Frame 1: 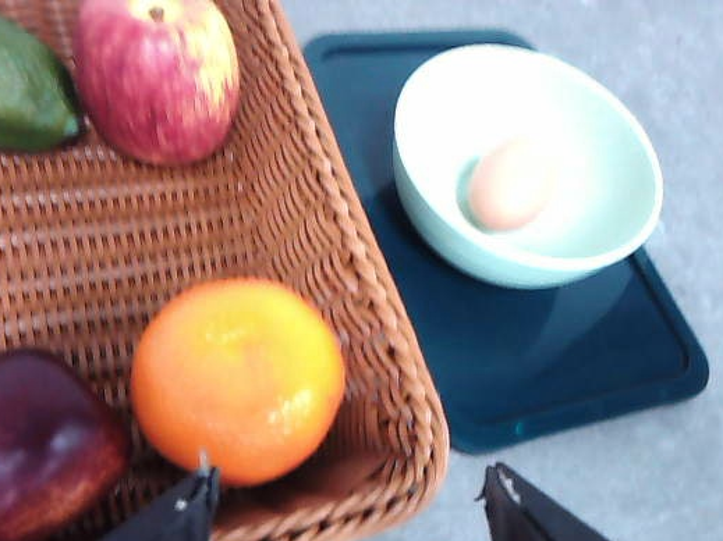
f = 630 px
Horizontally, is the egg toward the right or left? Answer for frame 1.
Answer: right
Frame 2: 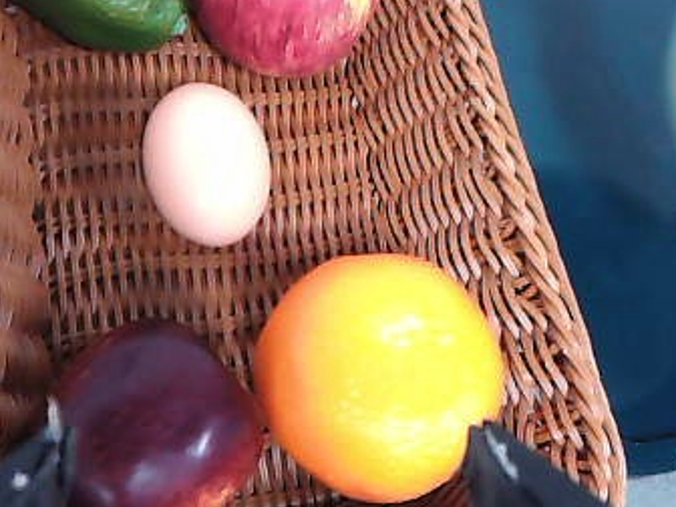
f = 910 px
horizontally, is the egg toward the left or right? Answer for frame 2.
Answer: left
